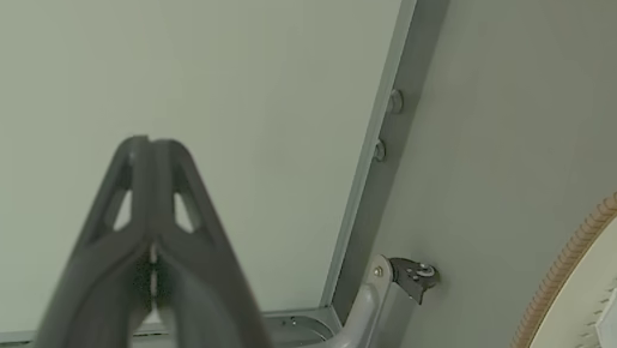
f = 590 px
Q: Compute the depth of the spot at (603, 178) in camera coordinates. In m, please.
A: 0.656 m
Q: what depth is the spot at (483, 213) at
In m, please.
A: 0.818 m
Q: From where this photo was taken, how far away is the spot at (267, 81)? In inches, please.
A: 31.2 in
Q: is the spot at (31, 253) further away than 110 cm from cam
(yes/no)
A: No
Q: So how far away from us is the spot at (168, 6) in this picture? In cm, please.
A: 68.0 cm
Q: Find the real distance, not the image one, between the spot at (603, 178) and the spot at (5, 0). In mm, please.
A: 641 mm
